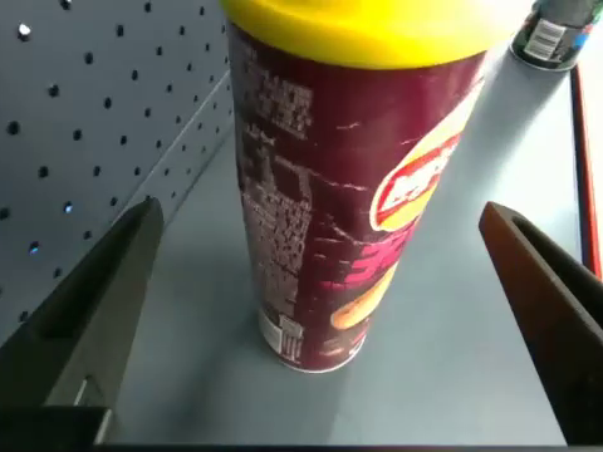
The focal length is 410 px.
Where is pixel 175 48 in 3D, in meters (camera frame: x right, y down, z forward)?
(-0.074, -0.105, 0.242)

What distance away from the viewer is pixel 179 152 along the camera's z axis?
0.275m

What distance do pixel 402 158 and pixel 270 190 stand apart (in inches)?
1.50

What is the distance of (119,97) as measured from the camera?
20.7 cm

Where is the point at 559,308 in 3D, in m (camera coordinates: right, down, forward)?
(0.056, 0.018, 0.089)

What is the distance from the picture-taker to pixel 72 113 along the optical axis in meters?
0.180

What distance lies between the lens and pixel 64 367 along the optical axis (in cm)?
6.9

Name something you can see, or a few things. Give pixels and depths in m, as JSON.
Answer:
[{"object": "standing can", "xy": [346, 188], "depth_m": 0.106}]

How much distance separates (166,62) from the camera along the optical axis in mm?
237

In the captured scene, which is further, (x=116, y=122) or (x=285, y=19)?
(x=116, y=122)

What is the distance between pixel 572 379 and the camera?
0.085m

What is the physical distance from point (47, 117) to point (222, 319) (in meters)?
0.145

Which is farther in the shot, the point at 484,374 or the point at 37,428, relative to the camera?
the point at 484,374

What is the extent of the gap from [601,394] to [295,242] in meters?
0.083

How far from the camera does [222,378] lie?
23.2 centimetres

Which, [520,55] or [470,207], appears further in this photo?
[520,55]

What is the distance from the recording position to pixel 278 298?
16.6 cm

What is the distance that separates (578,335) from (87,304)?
0.102 m
